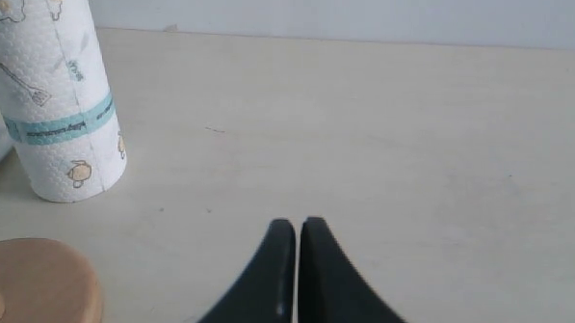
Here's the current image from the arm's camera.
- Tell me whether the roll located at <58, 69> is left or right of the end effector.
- Left
